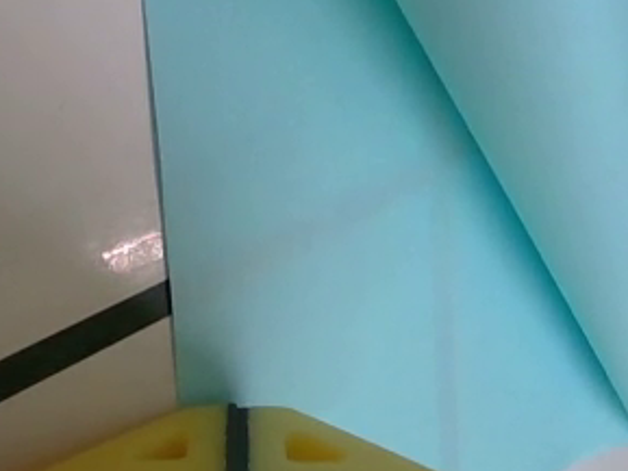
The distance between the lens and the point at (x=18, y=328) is 7.5 centimetres.
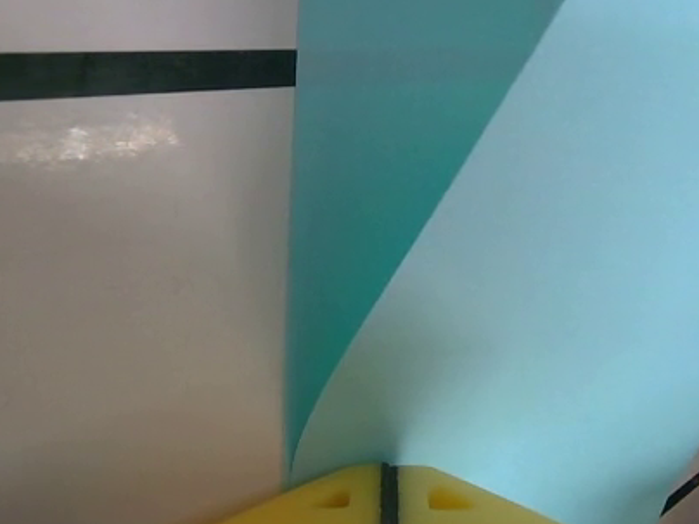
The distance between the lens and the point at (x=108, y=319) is 6.9 centimetres.
